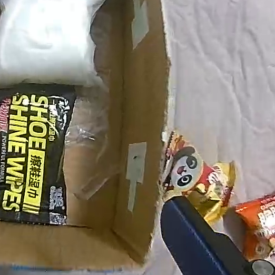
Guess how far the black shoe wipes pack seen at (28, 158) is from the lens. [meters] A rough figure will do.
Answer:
0.25 meters
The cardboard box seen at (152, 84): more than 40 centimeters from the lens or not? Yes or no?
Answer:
no
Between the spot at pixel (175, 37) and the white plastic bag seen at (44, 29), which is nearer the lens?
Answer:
the white plastic bag seen at (44, 29)
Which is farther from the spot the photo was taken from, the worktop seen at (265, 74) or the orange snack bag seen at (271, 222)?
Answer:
the worktop
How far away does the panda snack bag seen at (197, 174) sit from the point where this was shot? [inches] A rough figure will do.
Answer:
11 inches
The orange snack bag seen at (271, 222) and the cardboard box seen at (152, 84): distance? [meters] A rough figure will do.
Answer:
0.19 meters
